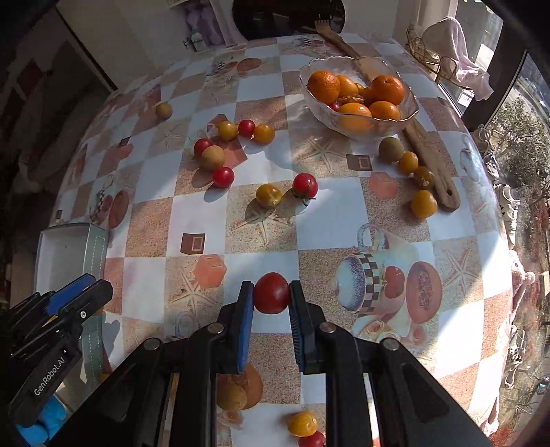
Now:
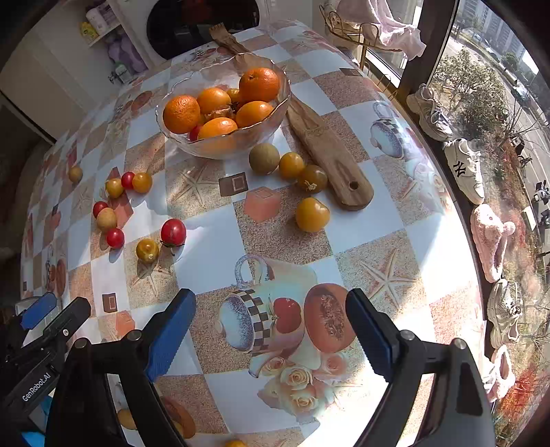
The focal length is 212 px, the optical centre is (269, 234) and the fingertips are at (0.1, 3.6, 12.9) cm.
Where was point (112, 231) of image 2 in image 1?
[221, 169]
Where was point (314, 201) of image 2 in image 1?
[429, 194]
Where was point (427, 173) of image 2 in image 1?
[493, 199]
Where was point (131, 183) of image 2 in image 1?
[252, 130]
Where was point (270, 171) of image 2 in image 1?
[393, 161]
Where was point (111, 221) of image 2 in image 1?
[221, 159]
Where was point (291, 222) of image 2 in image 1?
[405, 206]
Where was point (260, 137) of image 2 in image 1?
[390, 132]
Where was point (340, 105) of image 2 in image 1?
[439, 128]
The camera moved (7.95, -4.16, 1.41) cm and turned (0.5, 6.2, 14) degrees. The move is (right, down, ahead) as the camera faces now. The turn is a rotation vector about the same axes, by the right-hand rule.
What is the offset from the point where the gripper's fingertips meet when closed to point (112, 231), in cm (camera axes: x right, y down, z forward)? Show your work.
Match in image 1: (221, 169)
Lens distortion: too large to triangulate
Estimated depth ≈ 16.6 cm
Right of the camera ≈ -15.4 cm
Down from the camera ≈ -0.3 cm
Offset = (right, down, depth) − fingertips = (-15.4, -0.3, 16.6) − (0.1, 3.6, 12.9) = (-15.5, -3.9, 3.7) cm
Between the fingers? no
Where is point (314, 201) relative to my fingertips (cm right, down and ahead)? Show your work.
Match in image 1: (429, 194)
Lens distortion: too large to triangulate
Estimated depth ≈ 14.2 cm
Right of the camera = (x − centre x) × depth ÷ focal length = (314 − 269) × 14.2 ÷ 212 = 3.0 cm
Down from the camera = (y − centre y) × depth ÷ focal length = (201 − 234) × 14.2 ÷ 212 = -2.2 cm
Offset = (right, down, depth) − fingertips = (3.0, -2.2, 14.2) − (0.1, 3.6, 12.9) = (2.9, -5.8, 1.3) cm
Between the fingers? no
